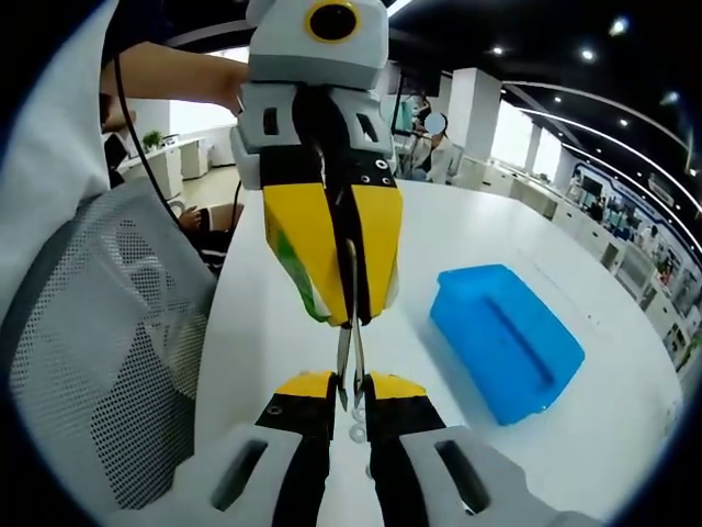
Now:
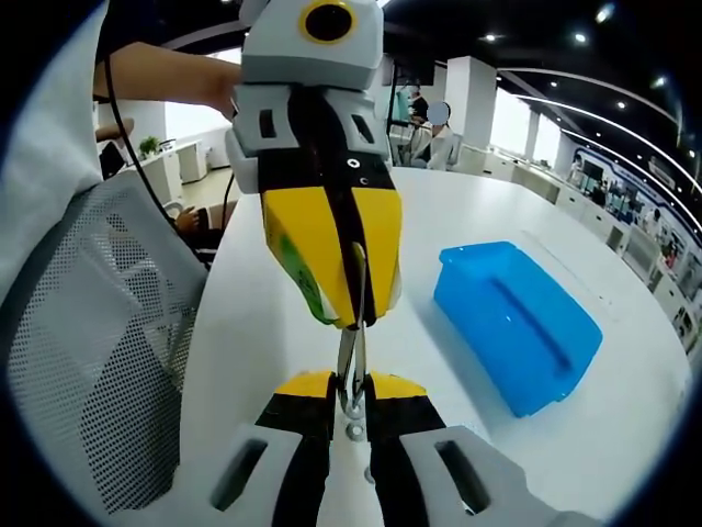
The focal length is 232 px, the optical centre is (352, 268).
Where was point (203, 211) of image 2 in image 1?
[205, 211]
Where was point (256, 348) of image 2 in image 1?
[265, 357]
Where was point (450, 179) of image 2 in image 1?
[448, 192]
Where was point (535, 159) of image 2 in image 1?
[535, 173]
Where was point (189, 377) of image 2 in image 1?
[200, 382]
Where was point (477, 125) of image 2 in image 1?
[479, 137]
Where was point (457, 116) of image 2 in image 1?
[460, 128]
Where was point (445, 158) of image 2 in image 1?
[445, 169]
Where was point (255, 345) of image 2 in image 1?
[264, 354]
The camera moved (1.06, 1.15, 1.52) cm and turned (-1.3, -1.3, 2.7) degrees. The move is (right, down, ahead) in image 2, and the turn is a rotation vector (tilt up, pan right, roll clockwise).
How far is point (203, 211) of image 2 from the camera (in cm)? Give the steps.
Match in image 1: (205, 211)
Lens distortion: too large to triangulate
Estimated depth ≈ 82.1 cm
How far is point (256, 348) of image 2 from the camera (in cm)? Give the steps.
Match in image 1: (265, 357)
Lens distortion: too large to triangulate
Estimated depth ≈ 16.8 cm
